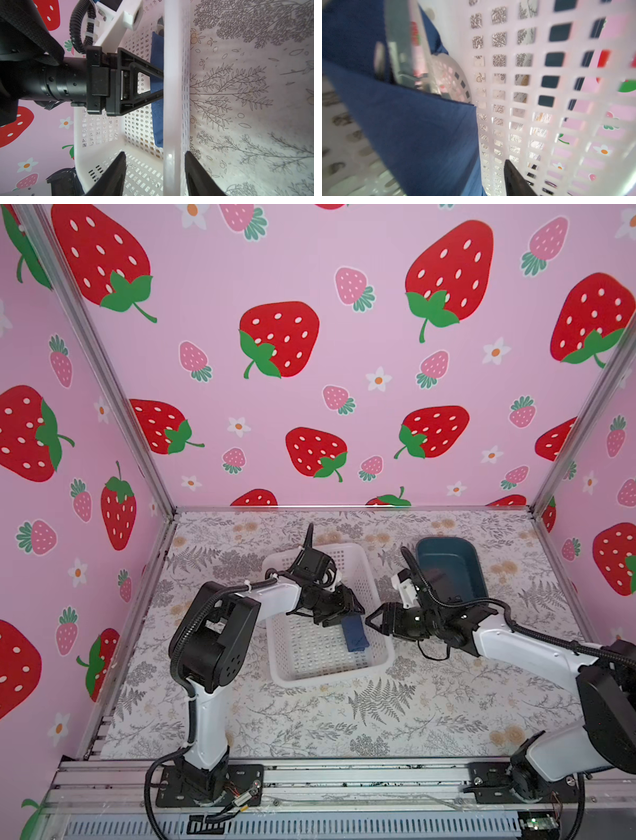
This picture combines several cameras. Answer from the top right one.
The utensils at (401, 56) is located 0.091 meters from the end effector's fingertips.
